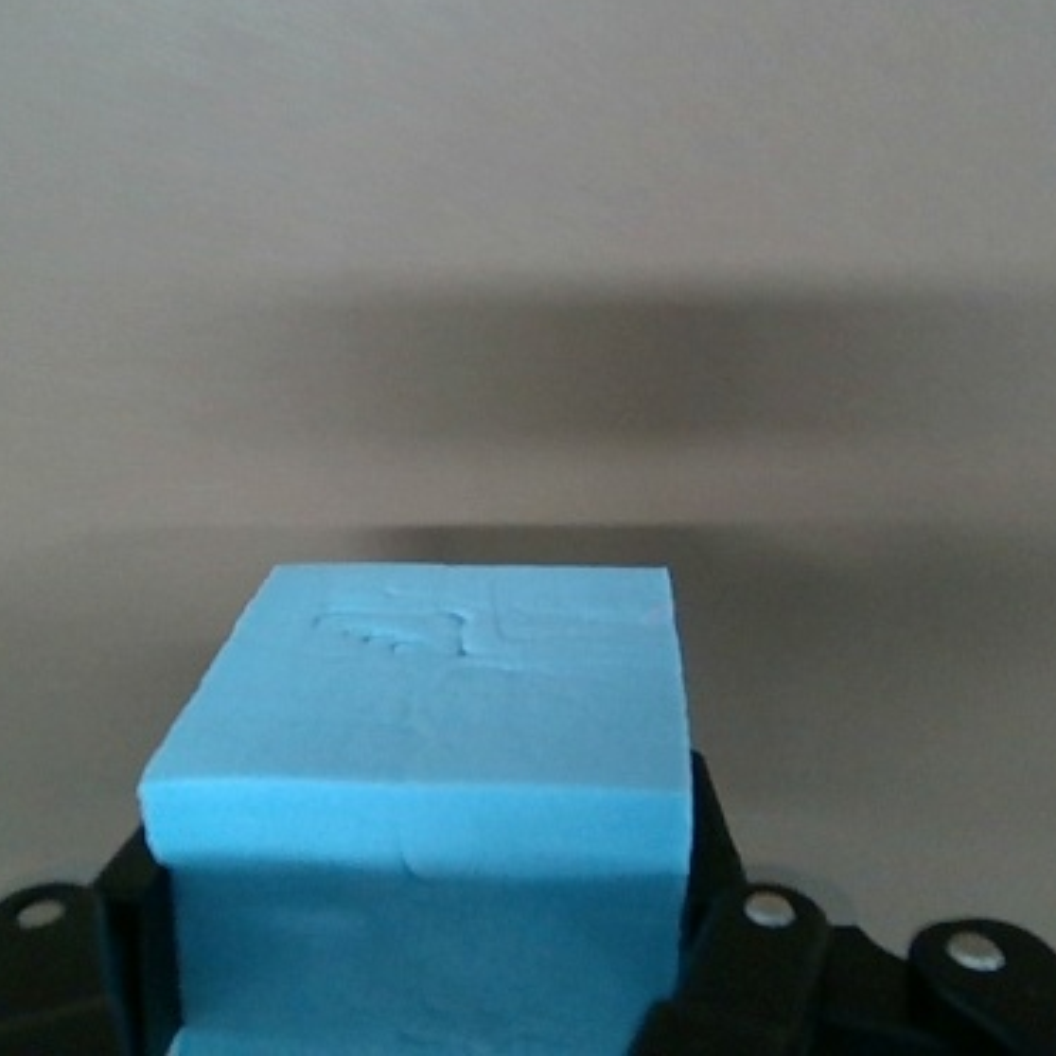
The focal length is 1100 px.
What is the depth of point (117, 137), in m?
0.197
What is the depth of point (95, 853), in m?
0.237
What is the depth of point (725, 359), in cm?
21.4
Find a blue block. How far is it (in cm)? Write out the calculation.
Pixel: (415, 793)
Edges: (143, 810), (688, 810)
Apparent size = 688 - 143 = 545 px
Actual size ≈ 6.0 cm
Depth = focal length * actual size / apparent size = 1100 * 6.0 / 545 = 12.1 cm
